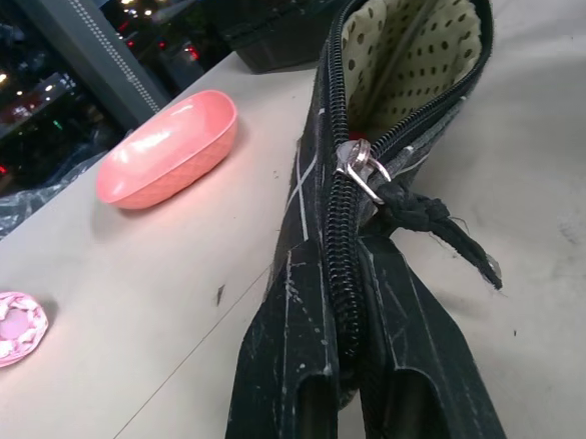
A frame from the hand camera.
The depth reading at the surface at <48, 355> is 28.3 cm.
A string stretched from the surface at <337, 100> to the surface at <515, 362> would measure 11.2 cm.
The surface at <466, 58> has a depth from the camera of 14.1 cm.
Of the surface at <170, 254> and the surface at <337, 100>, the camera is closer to the surface at <337, 100>.
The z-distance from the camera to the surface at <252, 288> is 23.1 cm.
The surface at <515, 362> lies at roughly 13.7 cm from the camera.
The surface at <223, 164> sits 37.1 cm from the camera.
